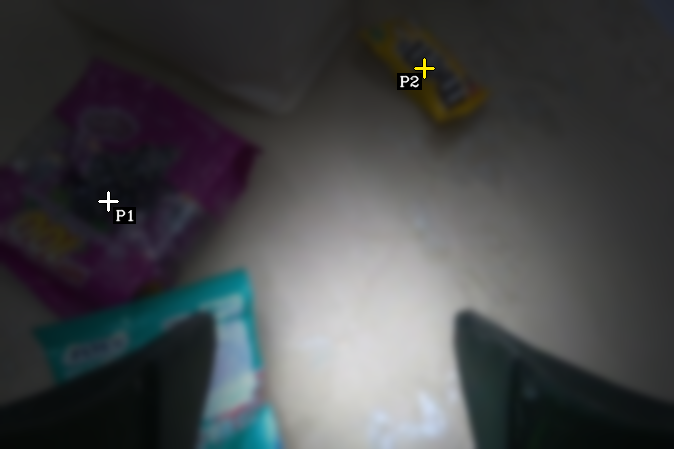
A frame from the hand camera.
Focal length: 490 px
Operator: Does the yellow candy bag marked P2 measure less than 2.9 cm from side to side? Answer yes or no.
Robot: No
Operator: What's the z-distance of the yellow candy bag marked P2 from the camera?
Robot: 41.4 cm
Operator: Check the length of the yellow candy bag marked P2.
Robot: 11.0 cm
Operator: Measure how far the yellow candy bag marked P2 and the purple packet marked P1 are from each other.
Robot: 27.7 cm
